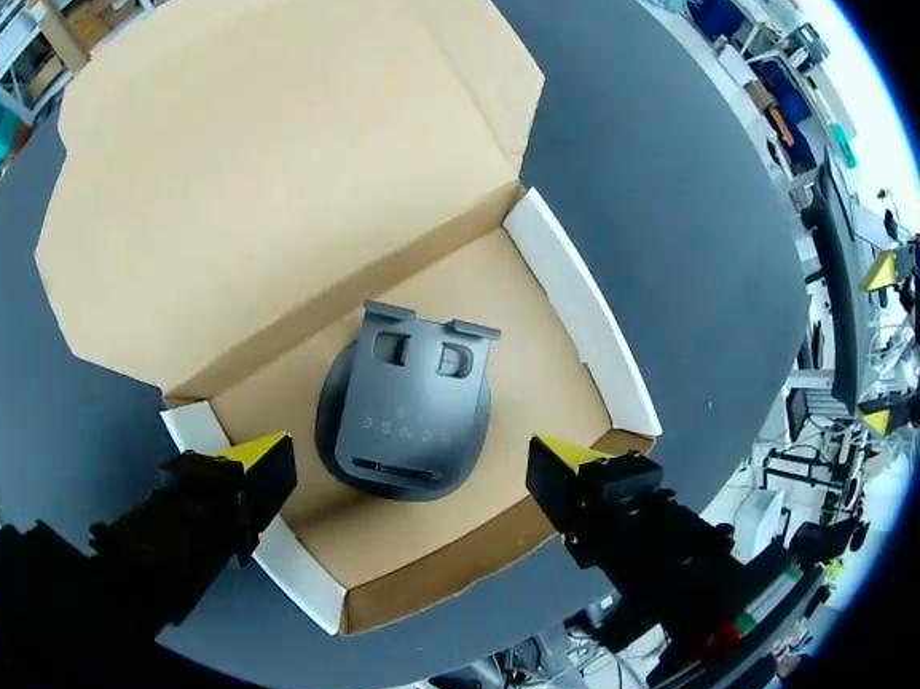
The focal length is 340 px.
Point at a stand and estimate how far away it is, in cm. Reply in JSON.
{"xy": [405, 405], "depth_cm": 13.9}
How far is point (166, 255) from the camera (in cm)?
10.2
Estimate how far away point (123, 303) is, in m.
0.100
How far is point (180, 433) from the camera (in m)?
0.117
